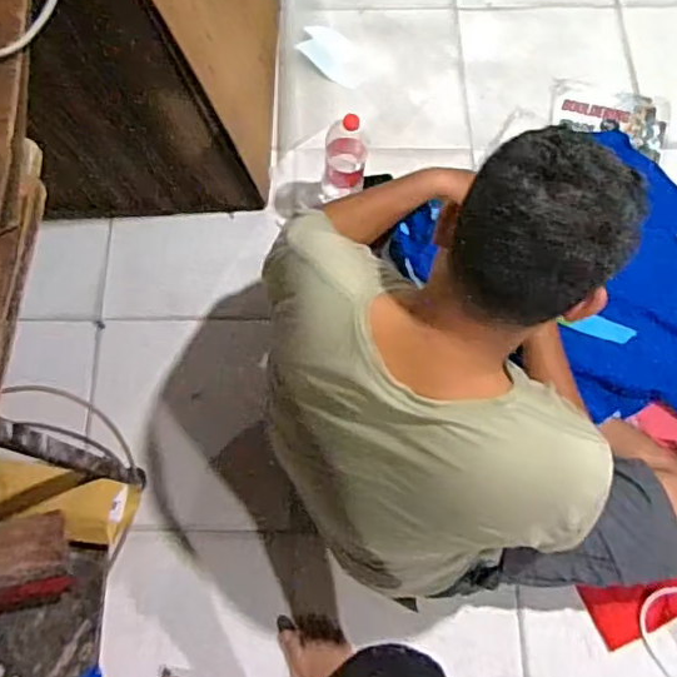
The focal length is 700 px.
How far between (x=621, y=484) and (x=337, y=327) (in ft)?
2.040

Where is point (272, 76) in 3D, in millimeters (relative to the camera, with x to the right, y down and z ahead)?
(-155, -609, 1545)

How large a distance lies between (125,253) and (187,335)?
0.230m

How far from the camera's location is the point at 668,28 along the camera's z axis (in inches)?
64.00

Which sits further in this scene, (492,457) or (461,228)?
(492,457)

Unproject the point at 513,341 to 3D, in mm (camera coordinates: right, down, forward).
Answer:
(190, -4, 800)

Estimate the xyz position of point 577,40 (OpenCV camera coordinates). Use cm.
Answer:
(58.1, -73.5, 167.3)

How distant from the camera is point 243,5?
50.65 inches

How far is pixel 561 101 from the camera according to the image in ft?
5.311

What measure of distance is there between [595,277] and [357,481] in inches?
15.45

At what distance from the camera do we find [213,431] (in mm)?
1365

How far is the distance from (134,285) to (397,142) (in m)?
0.662

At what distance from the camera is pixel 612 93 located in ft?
5.256

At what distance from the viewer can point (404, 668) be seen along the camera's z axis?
0.911 meters

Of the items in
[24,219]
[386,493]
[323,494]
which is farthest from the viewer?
[323,494]

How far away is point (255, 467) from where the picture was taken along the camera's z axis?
1368mm

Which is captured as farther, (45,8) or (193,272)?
(193,272)

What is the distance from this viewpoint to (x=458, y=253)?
744 millimetres

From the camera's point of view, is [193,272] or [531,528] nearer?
[531,528]

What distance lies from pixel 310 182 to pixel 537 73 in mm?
625

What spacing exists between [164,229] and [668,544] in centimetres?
110.1

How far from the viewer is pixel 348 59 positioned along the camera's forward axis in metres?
1.595

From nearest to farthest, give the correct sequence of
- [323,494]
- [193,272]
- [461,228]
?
[461,228] < [323,494] < [193,272]
